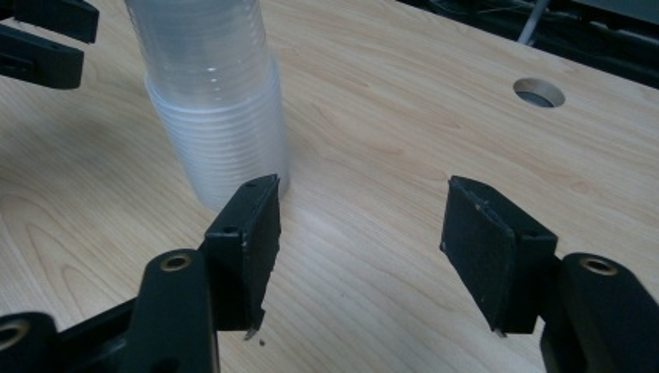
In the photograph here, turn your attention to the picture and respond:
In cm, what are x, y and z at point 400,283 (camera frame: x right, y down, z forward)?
(4.5, 6.1, 21.2)

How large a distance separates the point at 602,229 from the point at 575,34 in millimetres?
1821

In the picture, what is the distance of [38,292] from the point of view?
0.201m

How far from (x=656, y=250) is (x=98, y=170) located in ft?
1.348

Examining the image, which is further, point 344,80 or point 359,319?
point 344,80

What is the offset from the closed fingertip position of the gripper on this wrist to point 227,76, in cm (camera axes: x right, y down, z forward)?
(-5.8, -5.9, 5.0)

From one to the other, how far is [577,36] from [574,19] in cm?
17.8

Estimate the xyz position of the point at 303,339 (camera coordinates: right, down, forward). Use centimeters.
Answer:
(-1.4, 8.7, 19.0)

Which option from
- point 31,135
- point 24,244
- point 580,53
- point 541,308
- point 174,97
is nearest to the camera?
point 541,308

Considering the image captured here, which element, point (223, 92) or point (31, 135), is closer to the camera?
point (223, 92)

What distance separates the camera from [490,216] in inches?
3.02

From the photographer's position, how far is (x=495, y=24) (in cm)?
166.6

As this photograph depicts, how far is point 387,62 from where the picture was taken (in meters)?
0.367

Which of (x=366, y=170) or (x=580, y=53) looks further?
(x=580, y=53)

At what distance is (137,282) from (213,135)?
0.352ft

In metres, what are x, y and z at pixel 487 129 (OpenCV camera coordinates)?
(0.143, -0.051, 0.304)

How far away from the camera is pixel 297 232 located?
233 millimetres

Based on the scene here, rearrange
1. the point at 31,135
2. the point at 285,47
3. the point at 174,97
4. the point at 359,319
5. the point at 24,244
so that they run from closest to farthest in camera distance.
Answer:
1. the point at 174,97
2. the point at 359,319
3. the point at 24,244
4. the point at 31,135
5. the point at 285,47

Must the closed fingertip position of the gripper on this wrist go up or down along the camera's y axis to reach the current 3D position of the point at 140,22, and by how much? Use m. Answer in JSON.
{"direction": "up", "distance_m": 0.077}

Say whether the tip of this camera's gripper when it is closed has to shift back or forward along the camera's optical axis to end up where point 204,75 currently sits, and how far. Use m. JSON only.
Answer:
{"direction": "forward", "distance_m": 0.045}

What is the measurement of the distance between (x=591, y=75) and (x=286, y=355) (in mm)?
414

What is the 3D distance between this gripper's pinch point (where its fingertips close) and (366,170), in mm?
160

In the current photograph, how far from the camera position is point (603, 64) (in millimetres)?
1444

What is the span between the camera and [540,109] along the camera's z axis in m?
0.325

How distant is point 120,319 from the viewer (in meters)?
0.065

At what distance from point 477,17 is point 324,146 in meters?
1.801

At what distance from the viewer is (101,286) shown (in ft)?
0.673
